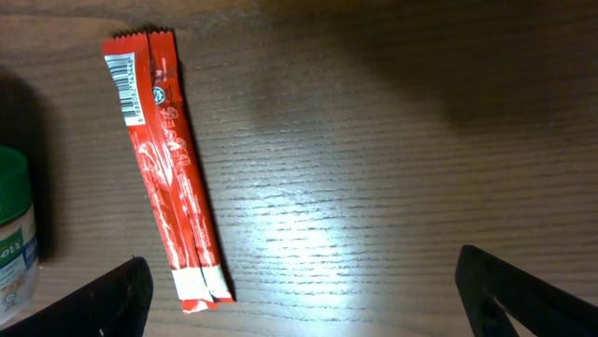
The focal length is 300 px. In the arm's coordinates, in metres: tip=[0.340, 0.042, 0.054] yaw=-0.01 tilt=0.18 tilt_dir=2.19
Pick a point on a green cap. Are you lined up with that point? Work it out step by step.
Green cap: pixel (15, 187)
Where the gripper would land: (310, 200)
Offset right in the picture ~ -0.147 m
Offset up in the picture ~ 0.008 m
Picture right, in the arm's axes = (cos(yaw), sin(yaw)) = (cos(-0.01), sin(-0.01)) = (1.000, -0.010)
Picture up, in the arm's axes = (-sin(yaw), cos(yaw)) = (0.010, 1.000)
Move = offset right * picture right + offset up * picture up = -0.147 * (1.000, -0.010) + 0.008 * (0.010, 1.000) = (-0.147, 0.009) m
Goal = tip + move = (0.340, 0.042) + (-0.147, 0.009) = (0.193, 0.051) m
Length of the move = sqrt((-0.147)**2 + 0.009**2) = 0.147 m
Lined up (within 0.02 m)? 0.147 >= 0.02, so no
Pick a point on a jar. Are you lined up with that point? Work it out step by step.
Jar: pixel (20, 263)
Where the gripper would land: (310, 200)
Offset right in the picture ~ -0.152 m
Offset up in the picture ~ -0.034 m
Picture right, in the arm's axes = (cos(yaw), sin(yaw)) = (cos(-0.01), sin(-0.01)) = (1.000, -0.010)
Picture up, in the arm's axes = (-sin(yaw), cos(yaw)) = (0.010, 1.000)
Move = offset right * picture right + offset up * picture up = -0.152 * (1.000, -0.010) + (-0.034) * (0.010, 1.000) = (-0.152, -0.032) m
Goal = tip + move = (0.340, 0.042) + (-0.152, -0.032) = (0.188, 0.010) m
Length of the move = sqrt((-0.152)**2 + (-0.032)**2) = 0.155 m
Lined up (within 0.02 m)? 0.155 >= 0.02, so no
